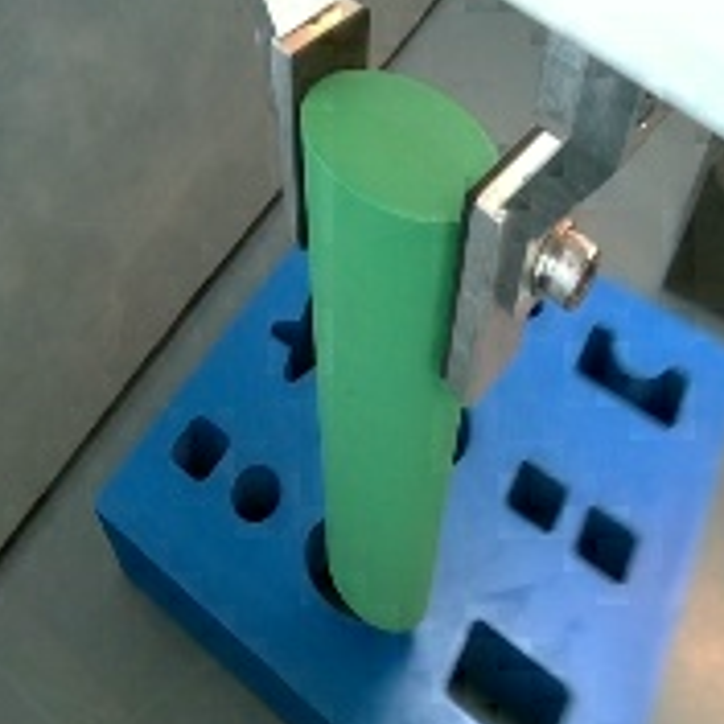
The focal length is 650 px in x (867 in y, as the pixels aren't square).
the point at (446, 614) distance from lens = 25.4cm
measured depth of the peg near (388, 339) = 14.6cm
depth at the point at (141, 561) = 27.5cm
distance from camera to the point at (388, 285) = 13.7cm
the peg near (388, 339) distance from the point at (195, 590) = 15.1cm
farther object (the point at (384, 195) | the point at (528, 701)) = the point at (528, 701)
